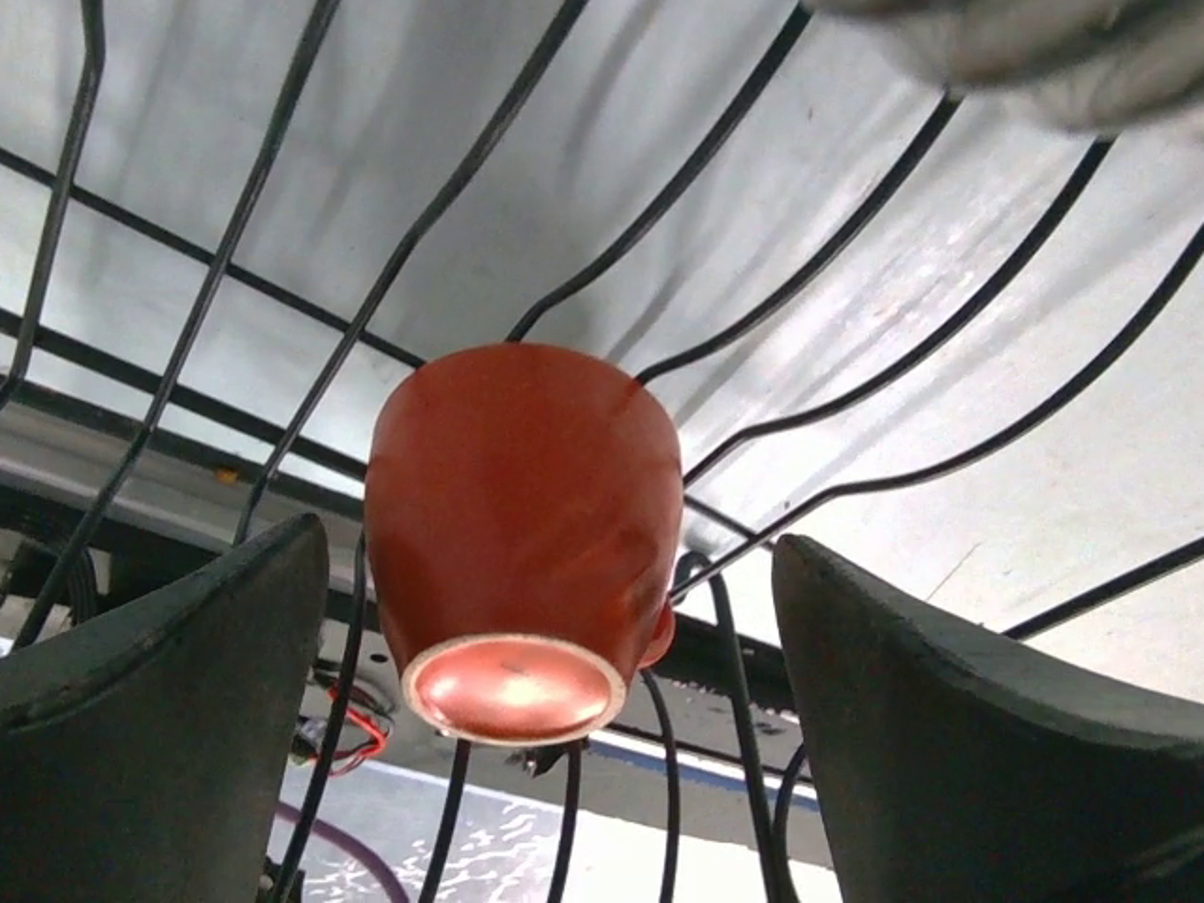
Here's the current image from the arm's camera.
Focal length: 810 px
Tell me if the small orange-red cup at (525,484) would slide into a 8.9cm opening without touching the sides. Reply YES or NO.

YES

